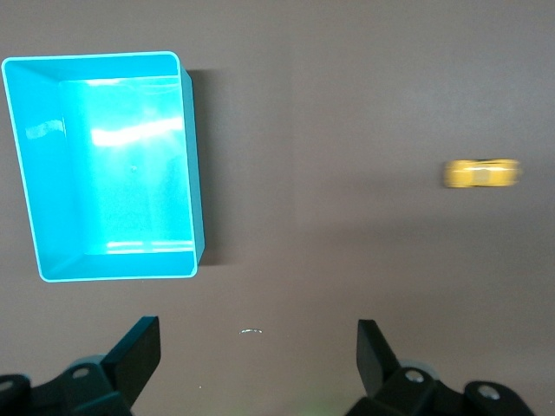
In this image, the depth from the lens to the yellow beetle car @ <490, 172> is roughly 0.57m.
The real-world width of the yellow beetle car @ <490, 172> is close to 0.04m.
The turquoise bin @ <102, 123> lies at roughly 0.56m from the camera.
